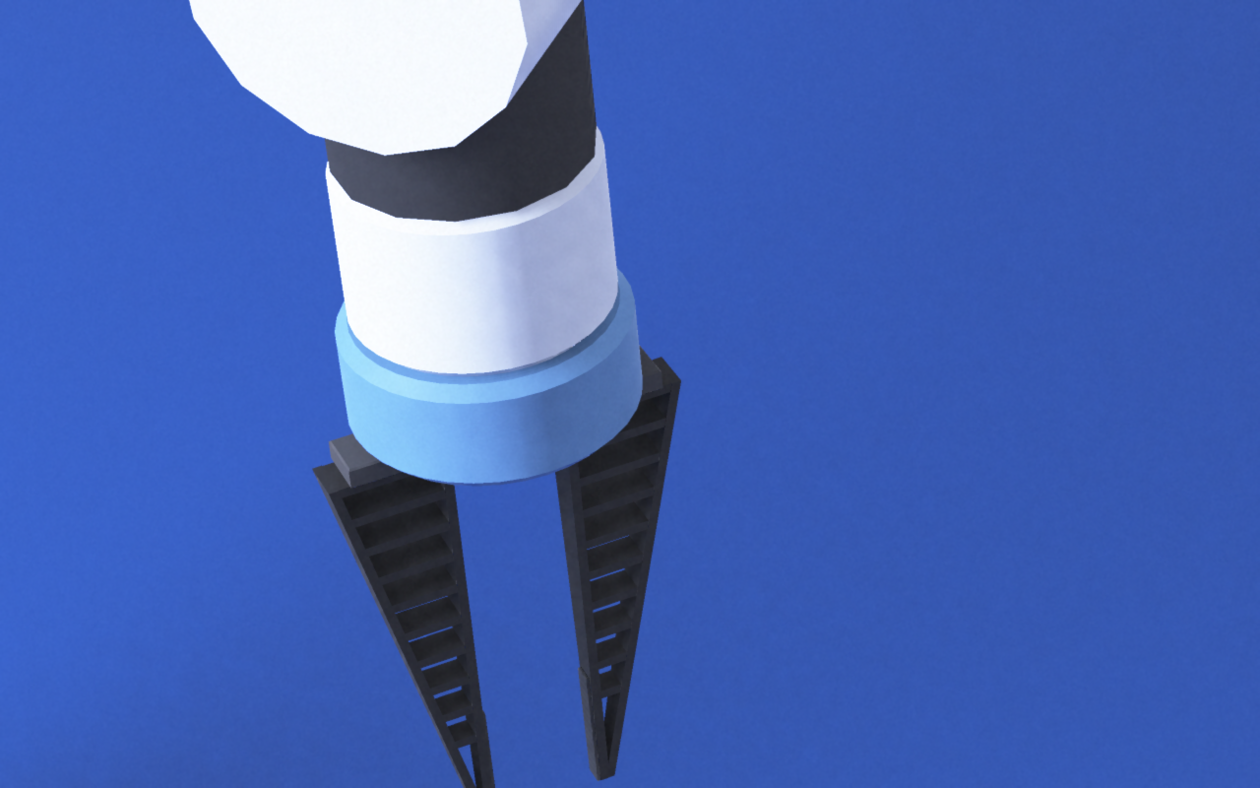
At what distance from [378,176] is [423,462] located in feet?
0.259

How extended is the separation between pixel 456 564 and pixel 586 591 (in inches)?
1.63

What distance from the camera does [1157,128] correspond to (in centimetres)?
179.7

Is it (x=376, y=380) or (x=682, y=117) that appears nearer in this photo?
(x=376, y=380)

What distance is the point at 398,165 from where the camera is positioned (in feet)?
2.962

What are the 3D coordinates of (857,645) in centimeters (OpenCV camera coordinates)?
(9.0, 9.9, 152.2)

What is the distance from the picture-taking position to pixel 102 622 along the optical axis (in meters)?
1.502

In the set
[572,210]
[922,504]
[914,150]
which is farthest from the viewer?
[914,150]

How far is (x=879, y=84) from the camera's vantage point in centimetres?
180.8

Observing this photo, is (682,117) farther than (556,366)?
Yes

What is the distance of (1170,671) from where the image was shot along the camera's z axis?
152.4 cm

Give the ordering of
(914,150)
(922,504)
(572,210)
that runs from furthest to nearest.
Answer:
1. (914,150)
2. (922,504)
3. (572,210)

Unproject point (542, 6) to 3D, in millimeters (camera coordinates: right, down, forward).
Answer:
(-19, -86, 857)

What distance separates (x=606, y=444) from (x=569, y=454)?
0.046m

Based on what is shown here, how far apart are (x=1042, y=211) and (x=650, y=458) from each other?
30.29 inches

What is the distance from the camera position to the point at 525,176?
907 mm

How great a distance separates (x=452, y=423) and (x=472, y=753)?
135mm

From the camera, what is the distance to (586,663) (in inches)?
40.71

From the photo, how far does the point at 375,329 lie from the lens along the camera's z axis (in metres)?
0.937

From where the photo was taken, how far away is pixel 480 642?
150.9 centimetres

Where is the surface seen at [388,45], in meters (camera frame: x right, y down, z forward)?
(-0.054, -0.078, 0.866)

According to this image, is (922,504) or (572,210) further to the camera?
(922,504)

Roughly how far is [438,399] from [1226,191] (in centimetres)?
89.4
